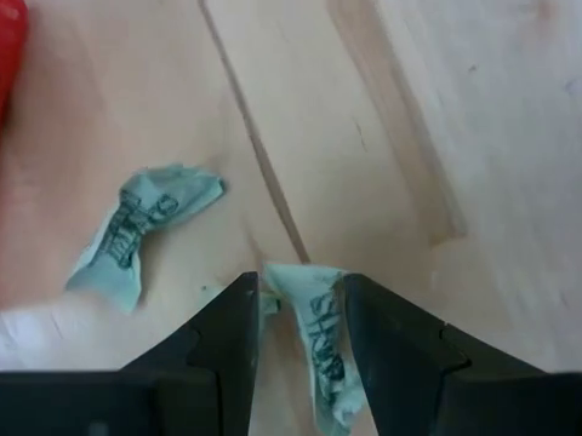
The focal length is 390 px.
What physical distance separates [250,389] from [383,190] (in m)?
0.06

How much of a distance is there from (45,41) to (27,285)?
0.286 ft

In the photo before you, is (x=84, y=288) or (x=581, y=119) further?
(x=84, y=288)

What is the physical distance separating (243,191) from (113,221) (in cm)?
3.9

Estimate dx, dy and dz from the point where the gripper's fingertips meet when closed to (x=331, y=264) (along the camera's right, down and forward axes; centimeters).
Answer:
(0.8, -0.7, 0.5)

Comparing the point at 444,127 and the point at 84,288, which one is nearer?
the point at 444,127

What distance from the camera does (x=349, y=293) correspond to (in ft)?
0.33

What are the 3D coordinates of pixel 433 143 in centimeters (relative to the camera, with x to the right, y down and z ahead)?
(3.8, -2.0, 10.7)

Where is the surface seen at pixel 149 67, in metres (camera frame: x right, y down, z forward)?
(-0.045, -0.048, 0.122)

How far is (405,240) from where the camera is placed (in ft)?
0.36

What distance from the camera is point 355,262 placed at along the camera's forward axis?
11.3 cm

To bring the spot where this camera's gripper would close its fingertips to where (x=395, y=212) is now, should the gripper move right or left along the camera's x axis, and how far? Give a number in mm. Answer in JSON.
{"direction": "right", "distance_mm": 25}

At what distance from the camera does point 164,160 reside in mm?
123

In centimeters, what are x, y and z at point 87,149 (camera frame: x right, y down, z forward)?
(-6.9, -2.3, 12.9)

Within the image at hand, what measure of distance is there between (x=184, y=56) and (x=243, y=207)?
50mm

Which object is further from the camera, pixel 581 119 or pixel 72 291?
pixel 72 291

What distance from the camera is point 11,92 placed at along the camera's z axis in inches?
5.26

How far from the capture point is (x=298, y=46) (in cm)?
11.2

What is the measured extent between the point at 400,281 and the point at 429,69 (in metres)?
0.06

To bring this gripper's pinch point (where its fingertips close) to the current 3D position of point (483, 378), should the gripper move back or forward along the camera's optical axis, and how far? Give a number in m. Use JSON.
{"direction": "back", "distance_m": 0.055}

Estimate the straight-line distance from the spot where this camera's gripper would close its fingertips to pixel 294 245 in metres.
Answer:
0.01

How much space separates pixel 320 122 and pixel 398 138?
22mm

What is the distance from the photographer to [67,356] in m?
0.14

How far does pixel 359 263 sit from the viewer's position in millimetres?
113

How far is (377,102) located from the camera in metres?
0.11
